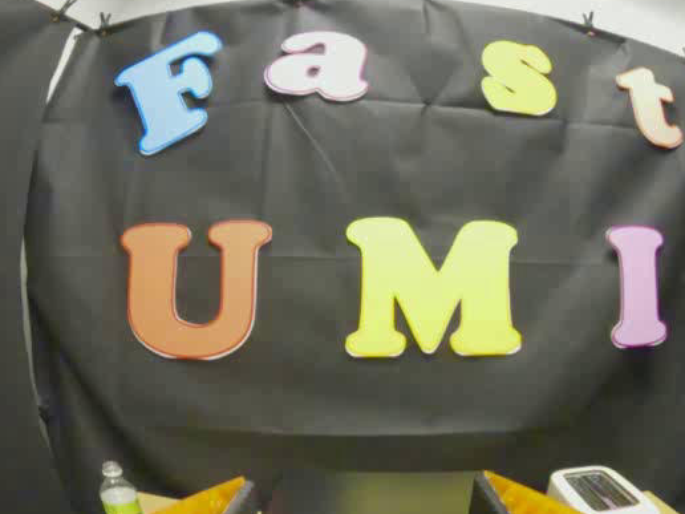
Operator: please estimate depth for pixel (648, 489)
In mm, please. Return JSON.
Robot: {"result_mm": 669}
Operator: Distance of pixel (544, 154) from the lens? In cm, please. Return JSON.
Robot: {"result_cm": 85.5}
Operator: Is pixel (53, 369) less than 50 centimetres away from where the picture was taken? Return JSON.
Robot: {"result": false}
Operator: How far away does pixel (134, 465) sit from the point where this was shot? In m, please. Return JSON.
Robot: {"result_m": 0.738}
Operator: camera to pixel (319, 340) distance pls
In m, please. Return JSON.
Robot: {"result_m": 0.777}
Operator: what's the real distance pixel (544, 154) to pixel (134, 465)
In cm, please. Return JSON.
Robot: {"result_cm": 119.6}
